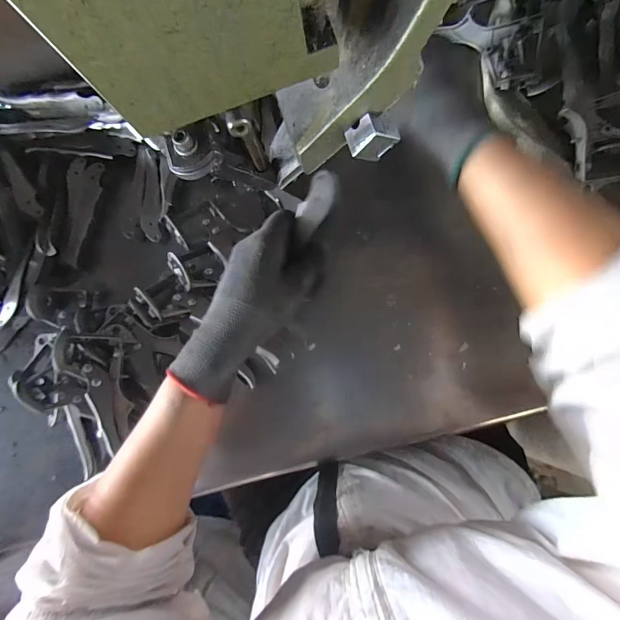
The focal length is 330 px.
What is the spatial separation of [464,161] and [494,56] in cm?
19.3

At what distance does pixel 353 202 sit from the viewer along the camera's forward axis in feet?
1.507

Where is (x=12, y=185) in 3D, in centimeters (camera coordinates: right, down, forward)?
(-34.5, -14.5, 38.8)

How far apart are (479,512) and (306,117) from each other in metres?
0.352

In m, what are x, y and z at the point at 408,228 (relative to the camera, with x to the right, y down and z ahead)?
(0.131, -0.108, 0.446)

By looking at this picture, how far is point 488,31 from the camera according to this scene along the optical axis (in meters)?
0.346

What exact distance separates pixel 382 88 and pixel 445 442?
379 mm

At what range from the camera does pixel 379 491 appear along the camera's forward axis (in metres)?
0.316

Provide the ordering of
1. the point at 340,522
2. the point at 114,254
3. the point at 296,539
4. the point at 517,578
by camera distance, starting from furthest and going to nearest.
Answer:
the point at 114,254 > the point at 296,539 > the point at 340,522 > the point at 517,578

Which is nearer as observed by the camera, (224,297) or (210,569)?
(224,297)

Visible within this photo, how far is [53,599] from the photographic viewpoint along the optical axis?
19.7 centimetres

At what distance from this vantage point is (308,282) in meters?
0.264

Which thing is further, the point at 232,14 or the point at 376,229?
the point at 376,229

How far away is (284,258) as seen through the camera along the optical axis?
0.261m

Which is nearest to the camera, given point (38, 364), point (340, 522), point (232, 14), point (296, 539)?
point (232, 14)

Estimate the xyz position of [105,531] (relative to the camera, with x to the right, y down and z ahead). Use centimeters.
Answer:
(-13.0, 14.1, 21.3)

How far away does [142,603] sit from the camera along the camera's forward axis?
219 mm

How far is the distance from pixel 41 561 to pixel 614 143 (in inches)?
22.67

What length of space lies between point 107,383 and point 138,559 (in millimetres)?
184

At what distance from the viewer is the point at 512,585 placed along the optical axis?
173 millimetres

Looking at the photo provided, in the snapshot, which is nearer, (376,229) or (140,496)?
(140,496)

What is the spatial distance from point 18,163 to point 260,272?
1.209 feet

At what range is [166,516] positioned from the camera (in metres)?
0.244
